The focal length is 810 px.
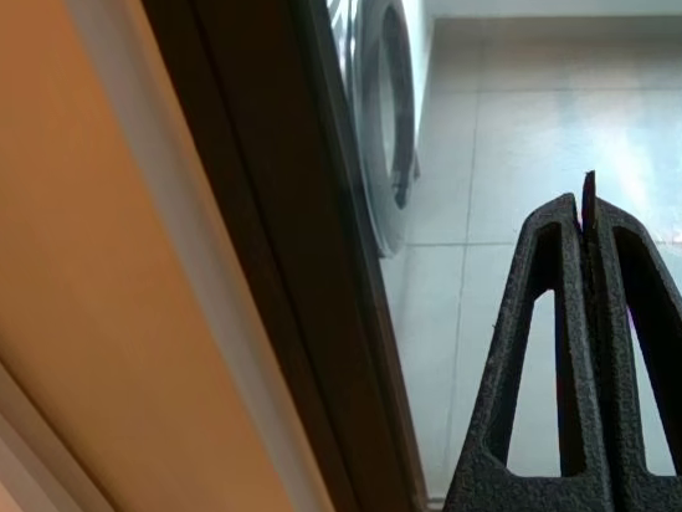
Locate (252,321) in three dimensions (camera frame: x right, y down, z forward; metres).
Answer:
(-0.081, 0.064, 0.807)

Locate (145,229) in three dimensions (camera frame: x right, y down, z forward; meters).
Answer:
(-0.137, -0.019, 0.624)

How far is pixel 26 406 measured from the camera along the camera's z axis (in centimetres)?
79.7

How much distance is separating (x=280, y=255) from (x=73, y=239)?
7.41 inches

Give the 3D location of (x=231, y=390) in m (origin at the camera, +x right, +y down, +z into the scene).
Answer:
(-0.096, 0.124, 0.772)

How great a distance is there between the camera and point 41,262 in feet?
2.188

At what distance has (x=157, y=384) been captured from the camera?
0.778m

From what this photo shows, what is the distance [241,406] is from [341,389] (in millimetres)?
153

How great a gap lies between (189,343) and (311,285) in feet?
0.420

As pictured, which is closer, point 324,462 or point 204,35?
point 204,35

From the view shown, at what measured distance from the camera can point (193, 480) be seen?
0.905 meters

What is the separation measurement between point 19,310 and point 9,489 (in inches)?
5.61

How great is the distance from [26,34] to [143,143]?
0.105 metres

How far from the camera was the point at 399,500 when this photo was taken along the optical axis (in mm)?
1080

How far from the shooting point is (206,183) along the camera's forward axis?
70.6 centimetres

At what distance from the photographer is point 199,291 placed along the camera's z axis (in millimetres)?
689

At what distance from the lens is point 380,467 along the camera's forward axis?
1.024 m

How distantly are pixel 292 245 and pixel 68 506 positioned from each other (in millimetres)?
343

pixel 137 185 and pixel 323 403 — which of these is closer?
pixel 137 185

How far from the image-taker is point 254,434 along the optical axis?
821 millimetres
